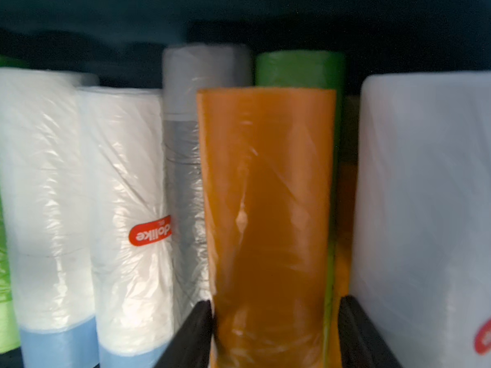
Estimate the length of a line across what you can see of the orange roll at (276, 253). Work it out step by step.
True span ≈ 3.7 cm
Endpoints: (208, 254), (326, 253)
Span in the image = √((326 − 208)² + (254 − 253)²) = 118 px
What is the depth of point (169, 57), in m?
0.12
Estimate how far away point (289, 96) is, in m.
0.07
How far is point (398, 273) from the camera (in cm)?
7.7
